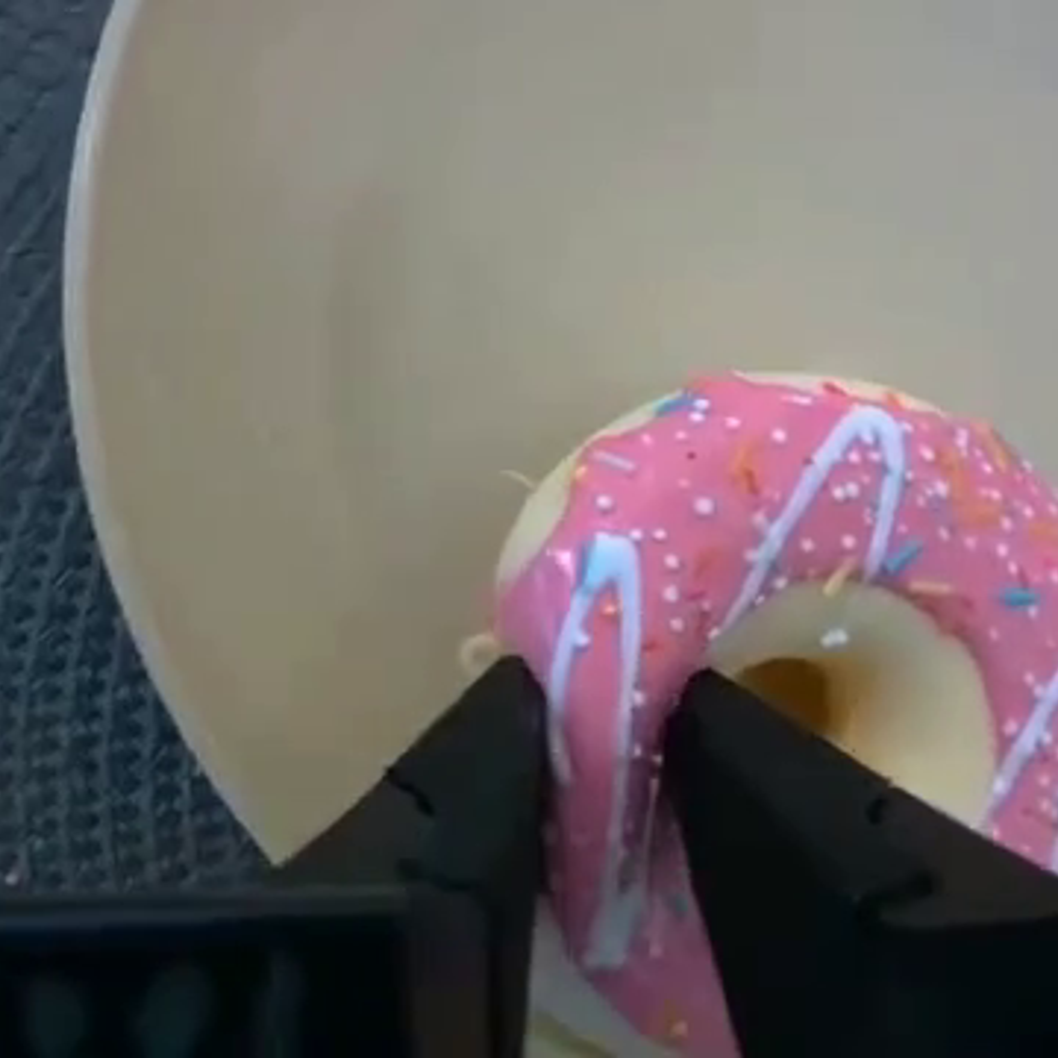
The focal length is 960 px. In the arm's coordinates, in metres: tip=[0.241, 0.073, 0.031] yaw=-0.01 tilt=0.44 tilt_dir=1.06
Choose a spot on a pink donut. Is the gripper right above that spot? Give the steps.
Pink donut: pixel (794, 480)
Where the gripper would land: (560, 679)
Offset right in the image ≈ 0.015 m
Offset up in the image ≈ 0.025 m
Image right, in the arm's axes = (cos(yaw), sin(yaw)) = (cos(-0.01), sin(-0.01)) = (1.000, -0.010)
Image up, in the arm's axes = (-sin(yaw), cos(yaw)) = (0.010, 1.000)
Move = offset right × image right + offset up × image up = 0.015 × (1.000, -0.010) + 0.025 × (0.010, 1.000) = (0.015, 0.025) m
Goal = tip + move = (0.241, 0.073) + (0.015, 0.025) = (0.256, 0.098) m
Distance to move = √(0.015² + 0.025²) = 0.029 m
Lined up (within 0.02 m)? 0.029 ≥ 0.02, so no
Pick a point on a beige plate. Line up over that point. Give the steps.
Beige plate: pixel (454, 216)
Where the gripper would land: (560, 679)
Offset right in the image ≈ -0.018 m
Offset up in the image ≈ 0.062 m
Image right, in the arm's axes = (cos(yaw), sin(yaw)) = (cos(-0.01), sin(-0.01)) = (1.000, -0.010)
Image up, in the arm's axes = (-sin(yaw), cos(yaw)) = (0.010, 1.000)
Move = offset right × image right + offset up × image up = -0.018 × (1.000, -0.010) + 0.062 × (0.010, 1.000) = (-0.017, 0.062) m
Goal = tip + move = (0.241, 0.073) + (-0.017, 0.062) = (0.224, 0.135) m
Distance to move = √((-0.017)² + 0.062²) = 0.064 m
Lined up before moving (within 0.02 m)? 0.064 ≥ 0.02, so no
